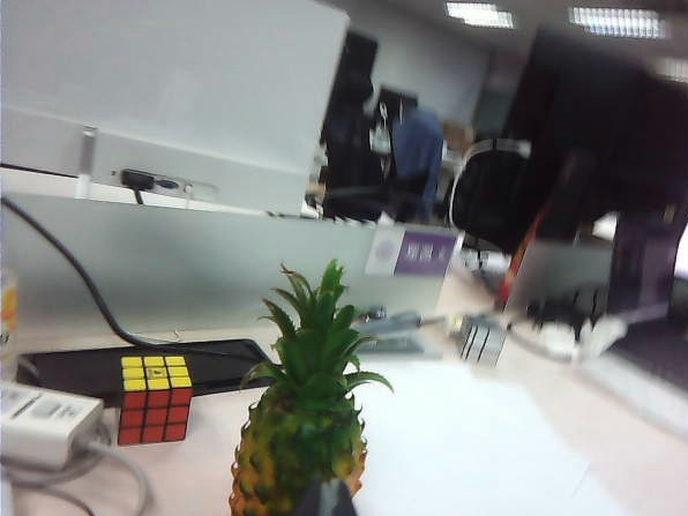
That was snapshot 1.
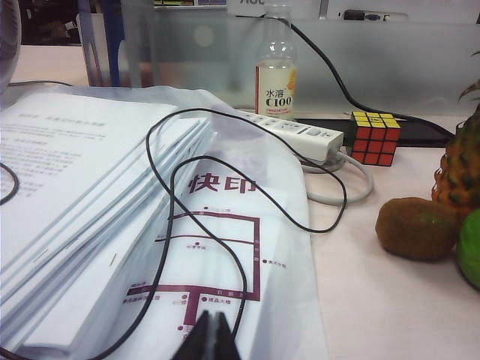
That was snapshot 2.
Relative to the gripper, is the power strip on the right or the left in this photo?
right
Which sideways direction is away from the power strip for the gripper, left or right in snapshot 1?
right
